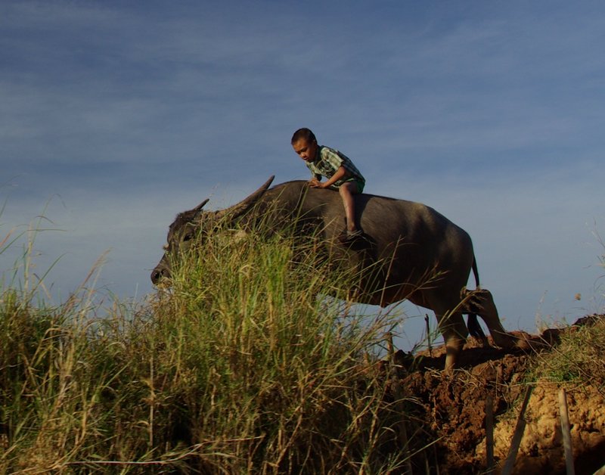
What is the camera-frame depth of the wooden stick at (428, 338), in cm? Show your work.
Edges: (426, 313), (430, 357)
True size across the line of sight ≈ 31.5 cm
Apparent size = √((430 - 426)² + (357 - 313)²) = 44 px
Focal length ≈ 750 px
Distance = focal length · true size / apparent size = 750 · 31.5 / 44 = 536.9 cm
